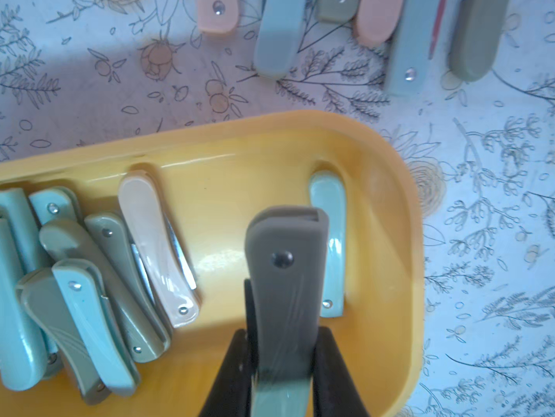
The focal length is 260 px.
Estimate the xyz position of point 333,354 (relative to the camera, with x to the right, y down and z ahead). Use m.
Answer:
(0.017, 0.041, 0.081)

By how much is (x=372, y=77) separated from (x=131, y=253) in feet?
0.571

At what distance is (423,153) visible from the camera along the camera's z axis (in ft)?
0.540

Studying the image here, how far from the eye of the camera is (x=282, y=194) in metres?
0.167

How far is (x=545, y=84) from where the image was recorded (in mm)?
156

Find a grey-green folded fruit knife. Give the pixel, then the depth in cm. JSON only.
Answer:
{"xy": [285, 290], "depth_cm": 7.8}

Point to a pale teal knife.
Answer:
(330, 245)

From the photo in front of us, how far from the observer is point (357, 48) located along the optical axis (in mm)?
146

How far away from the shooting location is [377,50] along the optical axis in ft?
0.480

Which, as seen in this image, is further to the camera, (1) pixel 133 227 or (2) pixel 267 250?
(1) pixel 133 227

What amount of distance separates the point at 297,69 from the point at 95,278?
155mm

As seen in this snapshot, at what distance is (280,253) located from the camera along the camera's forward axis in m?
0.074

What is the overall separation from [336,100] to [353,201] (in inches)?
2.22

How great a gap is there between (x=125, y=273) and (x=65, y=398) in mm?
84

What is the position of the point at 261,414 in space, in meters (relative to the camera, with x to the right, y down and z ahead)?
(-0.006, 0.066, 0.093)

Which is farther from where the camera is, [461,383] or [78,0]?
[461,383]

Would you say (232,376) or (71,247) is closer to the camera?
(232,376)

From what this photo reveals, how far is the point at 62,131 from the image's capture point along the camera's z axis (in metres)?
0.150

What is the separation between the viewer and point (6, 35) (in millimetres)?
134
